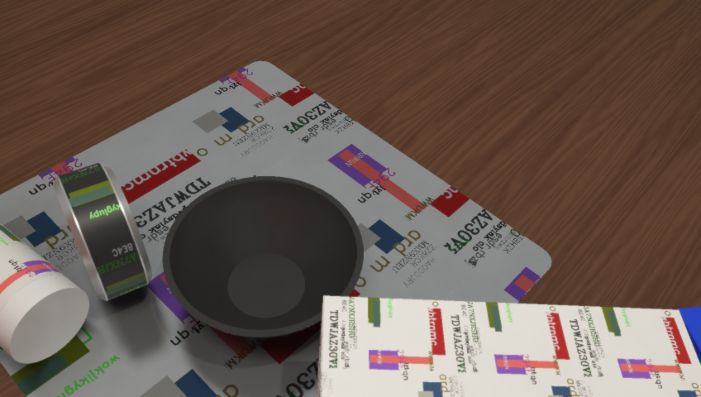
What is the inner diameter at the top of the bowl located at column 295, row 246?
11.9 cm

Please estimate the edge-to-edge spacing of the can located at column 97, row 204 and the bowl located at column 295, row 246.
0.8 cm

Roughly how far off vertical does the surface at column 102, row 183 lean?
89 deg

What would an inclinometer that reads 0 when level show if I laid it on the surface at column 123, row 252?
62 deg

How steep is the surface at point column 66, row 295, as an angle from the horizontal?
90 deg

